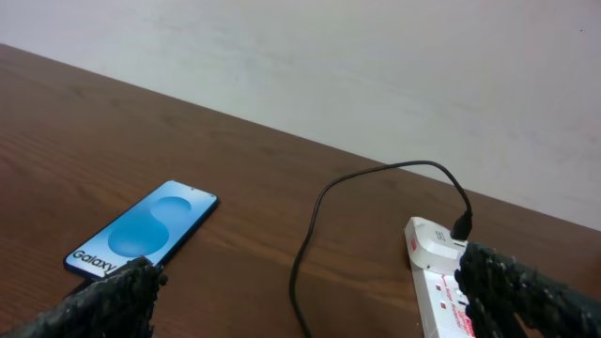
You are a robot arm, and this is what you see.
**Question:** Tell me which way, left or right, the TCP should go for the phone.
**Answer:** Left.

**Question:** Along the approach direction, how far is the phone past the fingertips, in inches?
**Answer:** 7.1 inches.

